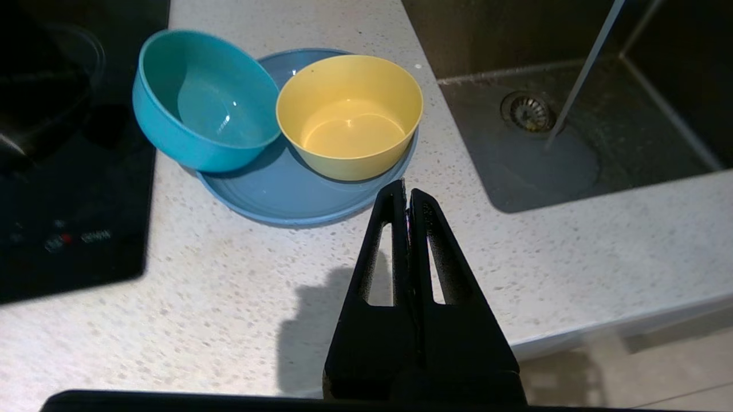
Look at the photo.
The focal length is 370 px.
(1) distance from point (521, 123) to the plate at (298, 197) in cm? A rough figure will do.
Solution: 44 cm.
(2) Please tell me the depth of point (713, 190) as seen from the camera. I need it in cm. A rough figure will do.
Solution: 33 cm.
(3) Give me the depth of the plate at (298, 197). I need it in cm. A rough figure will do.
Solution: 31 cm.
